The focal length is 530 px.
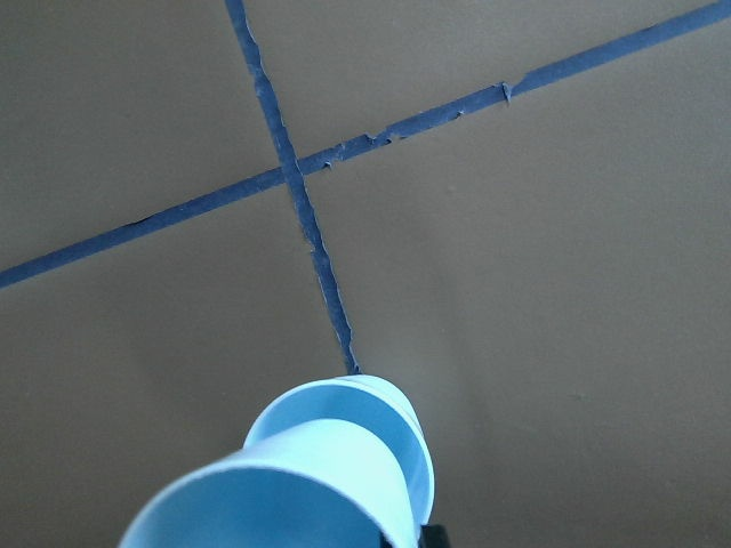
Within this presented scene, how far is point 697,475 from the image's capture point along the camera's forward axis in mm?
266

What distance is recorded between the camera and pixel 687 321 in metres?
0.269

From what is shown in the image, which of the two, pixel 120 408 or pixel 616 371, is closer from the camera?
pixel 616 371

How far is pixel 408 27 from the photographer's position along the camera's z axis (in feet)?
0.963

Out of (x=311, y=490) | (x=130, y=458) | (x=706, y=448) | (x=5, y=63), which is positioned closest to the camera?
(x=311, y=490)

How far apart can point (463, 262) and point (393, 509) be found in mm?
154

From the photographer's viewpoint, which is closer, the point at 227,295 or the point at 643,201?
the point at 643,201

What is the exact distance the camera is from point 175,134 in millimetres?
310

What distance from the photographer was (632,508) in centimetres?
26.9

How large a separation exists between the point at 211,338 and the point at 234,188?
0.286 feet

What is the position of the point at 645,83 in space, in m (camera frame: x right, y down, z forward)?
(0.146, -0.099, 0.275)

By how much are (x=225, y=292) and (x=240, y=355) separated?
0.037m

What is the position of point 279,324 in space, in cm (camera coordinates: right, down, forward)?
(-4.9, 3.0, 29.8)

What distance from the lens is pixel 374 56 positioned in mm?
296

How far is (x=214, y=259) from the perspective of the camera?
11.99 inches

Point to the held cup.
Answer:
(284, 501)

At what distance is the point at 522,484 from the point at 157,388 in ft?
0.690

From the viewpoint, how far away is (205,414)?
11.89 inches
